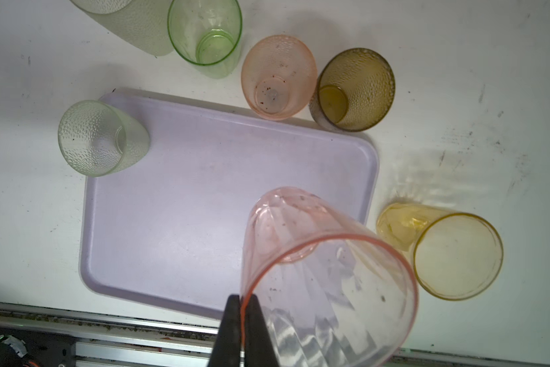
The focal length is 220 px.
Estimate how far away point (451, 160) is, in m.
0.292
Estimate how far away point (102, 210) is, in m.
0.323
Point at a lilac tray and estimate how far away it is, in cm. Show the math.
Location: (167, 210)
Endpoints: (205, 316), (242, 115)
Size in the image = √((242 - 205)² + (316 - 115)²) = 204 px
Actual size ≈ 27.3 cm
Distance from the camera = focal length × actual size / size in the image = 220 × 27.3 / 204 = 29.4 cm
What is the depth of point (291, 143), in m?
0.298
